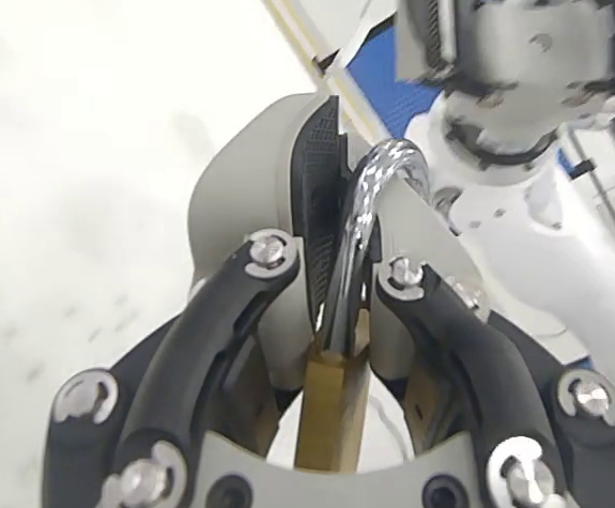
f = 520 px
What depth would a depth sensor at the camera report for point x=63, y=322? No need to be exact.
225 millimetres

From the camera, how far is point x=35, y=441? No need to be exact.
199 millimetres

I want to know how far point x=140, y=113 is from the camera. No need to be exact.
319 millimetres

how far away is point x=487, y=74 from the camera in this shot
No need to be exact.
196 millimetres

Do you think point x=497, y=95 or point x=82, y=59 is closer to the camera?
point x=497, y=95

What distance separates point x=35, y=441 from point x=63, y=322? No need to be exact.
46 millimetres

